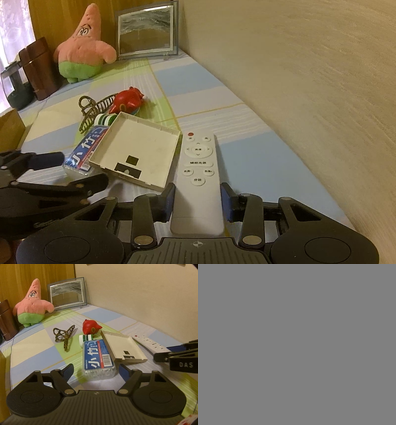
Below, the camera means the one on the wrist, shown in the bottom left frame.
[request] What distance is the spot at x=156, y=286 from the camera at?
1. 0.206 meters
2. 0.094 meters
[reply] 1
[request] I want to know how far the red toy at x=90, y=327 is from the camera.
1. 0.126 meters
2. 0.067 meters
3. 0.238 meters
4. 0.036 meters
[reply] 3
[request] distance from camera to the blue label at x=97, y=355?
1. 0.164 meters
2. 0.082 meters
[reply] 1
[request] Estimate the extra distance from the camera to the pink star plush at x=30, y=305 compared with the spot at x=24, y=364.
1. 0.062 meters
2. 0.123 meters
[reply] 2
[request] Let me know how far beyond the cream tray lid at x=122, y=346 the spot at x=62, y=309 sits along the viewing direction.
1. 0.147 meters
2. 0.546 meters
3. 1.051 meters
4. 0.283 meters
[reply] 4
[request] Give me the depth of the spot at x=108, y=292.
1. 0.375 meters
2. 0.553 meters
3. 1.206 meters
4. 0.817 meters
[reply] 1
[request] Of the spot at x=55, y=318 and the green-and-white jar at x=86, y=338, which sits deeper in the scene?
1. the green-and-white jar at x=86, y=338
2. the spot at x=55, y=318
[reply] 2
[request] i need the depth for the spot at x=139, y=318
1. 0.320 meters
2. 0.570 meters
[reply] 1
